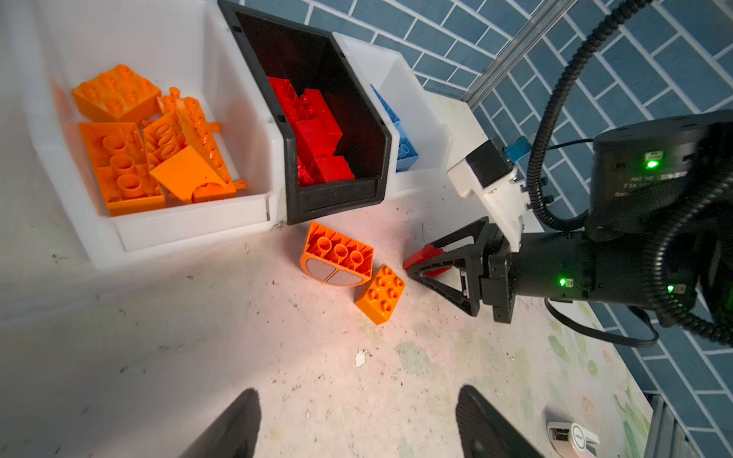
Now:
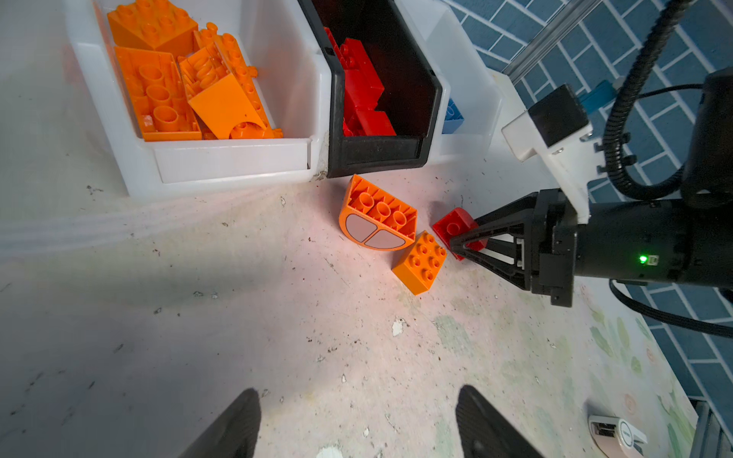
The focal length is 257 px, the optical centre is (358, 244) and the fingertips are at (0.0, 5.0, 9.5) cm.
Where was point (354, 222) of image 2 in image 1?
[314, 265]
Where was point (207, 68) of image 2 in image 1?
[169, 135]
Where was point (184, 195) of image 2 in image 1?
[148, 257]
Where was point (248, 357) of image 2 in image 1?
[212, 405]
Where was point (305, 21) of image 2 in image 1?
[257, 91]
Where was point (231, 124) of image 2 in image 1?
[192, 187]
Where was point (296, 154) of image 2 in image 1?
[254, 208]
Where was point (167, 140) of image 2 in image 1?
[129, 212]
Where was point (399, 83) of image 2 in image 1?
[355, 129]
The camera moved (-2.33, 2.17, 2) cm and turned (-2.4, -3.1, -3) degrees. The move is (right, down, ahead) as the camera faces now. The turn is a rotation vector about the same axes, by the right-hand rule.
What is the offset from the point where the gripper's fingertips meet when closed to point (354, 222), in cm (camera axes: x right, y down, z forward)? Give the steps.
In image 1: (314, 265)
Lens distortion: small, but non-square pixels can throw off triangulation
Estimated depth: about 20.1 cm
Right of the camera = (x - centre x) * depth / focal length = (354 - 358) * 20.1 / 257 = -0.3 cm
Down from the camera = (y - centre y) * depth / focal length = (222 - 244) * 20.1 / 257 = -1.7 cm
From the fingertips = (right, down, depth) - fingertips = (-0.3, -1.7, 20.1) - (0.0, 5.0, 9.5) = (-0.3, -6.7, 10.6) cm
Would the fingertips close on that exact spot? no
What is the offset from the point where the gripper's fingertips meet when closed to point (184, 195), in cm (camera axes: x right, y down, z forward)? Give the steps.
In image 1: (148, 257)
Lens distortion: small, but non-square pixels can throw off triangulation
Estimated depth: about 14.9 cm
Right of the camera: about -10.0 cm
Down from the camera: about -2.7 cm
From the fingertips = (right, down, depth) - fingertips = (-10.0, -2.7, 14.9) - (0.0, 5.0, 9.5) = (-10.0, -7.7, 5.4) cm
Would the fingertips close on that exact spot? no
